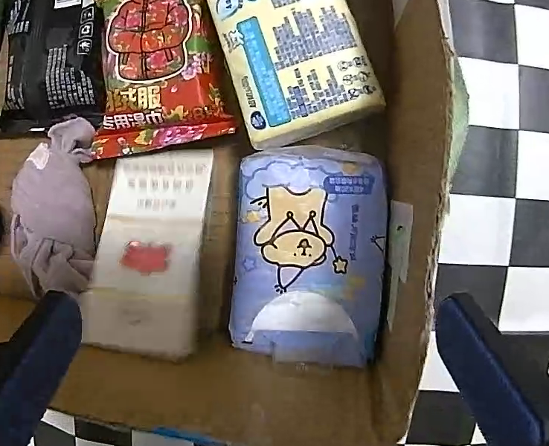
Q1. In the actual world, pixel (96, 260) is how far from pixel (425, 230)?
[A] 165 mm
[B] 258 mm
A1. A

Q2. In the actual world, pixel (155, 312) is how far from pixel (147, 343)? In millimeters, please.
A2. 16 mm.

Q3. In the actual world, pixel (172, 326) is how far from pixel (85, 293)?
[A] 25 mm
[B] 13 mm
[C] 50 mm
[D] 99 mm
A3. C

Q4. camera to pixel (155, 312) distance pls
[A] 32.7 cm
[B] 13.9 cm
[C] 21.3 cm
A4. C

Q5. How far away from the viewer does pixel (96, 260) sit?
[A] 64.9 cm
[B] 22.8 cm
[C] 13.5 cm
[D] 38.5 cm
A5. B

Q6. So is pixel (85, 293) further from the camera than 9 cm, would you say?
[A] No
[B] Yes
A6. B

